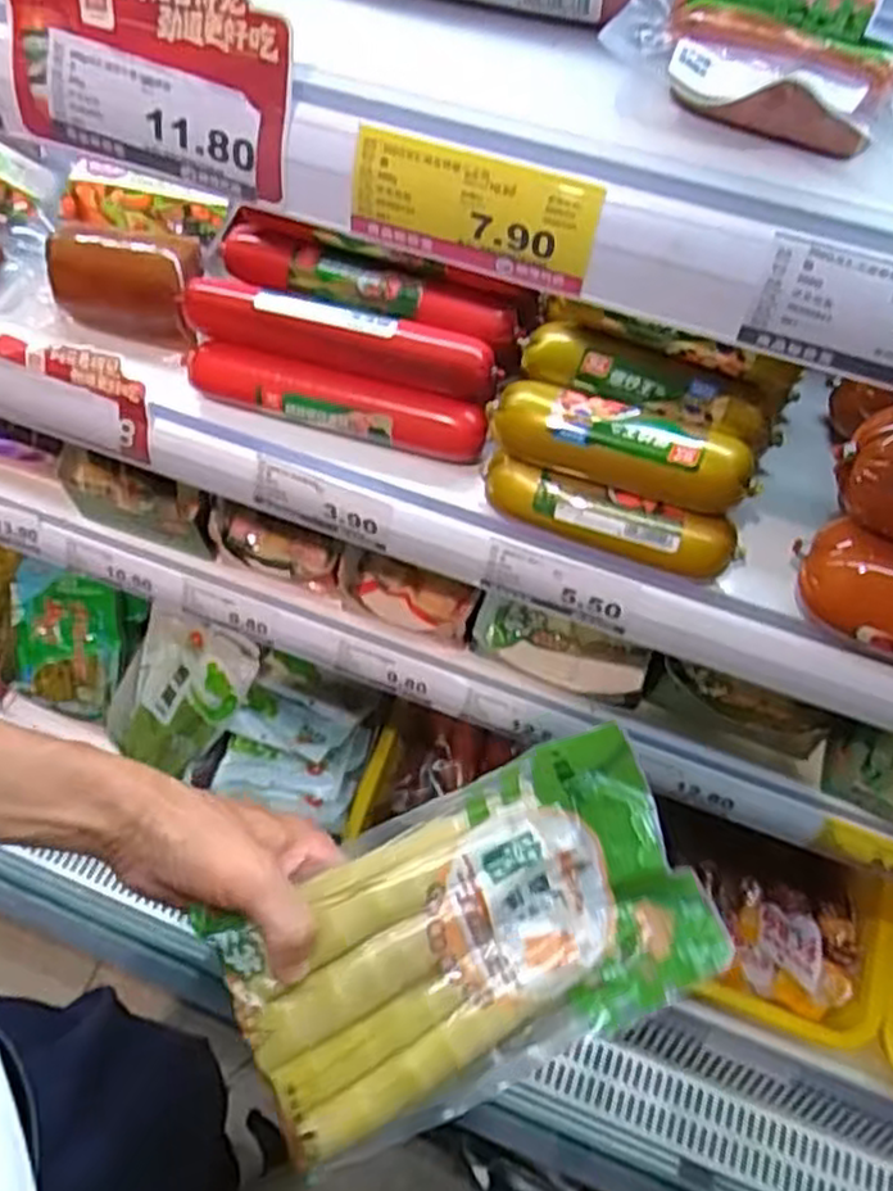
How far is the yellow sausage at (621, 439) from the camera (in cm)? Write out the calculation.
Edges: (493, 408), (750, 485)
Actual span ≈ 14.0 cm
Span in pixels = √((750 - 493)² + (485 - 408)²) = 268 px
Focal length ≈ 900 px
Depth = focal length × actual span / span in pixels = 900 × 14.0 / 268 = 47.0 cm
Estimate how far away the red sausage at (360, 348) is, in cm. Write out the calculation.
Edges: (183, 303), (498, 376)
Actual span ≈ 18.7 cm
Span in pixels = √((498 - 183)² + (376 - 303)²) = 323 px
Depth = focal length × actual span / span in pixels = 900 × 18.7 / 323 = 52.1 cm
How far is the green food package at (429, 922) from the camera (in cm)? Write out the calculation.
Edges: (262, 1078), (690, 871)
Actual span ≈ 22.9 cm
Span in pixels = √((690 - 262)² + (1078 - 871)²) = 475 px
Depth = focal length × actual span / span in pixels = 900 × 22.9 / 475 = 43.4 cm
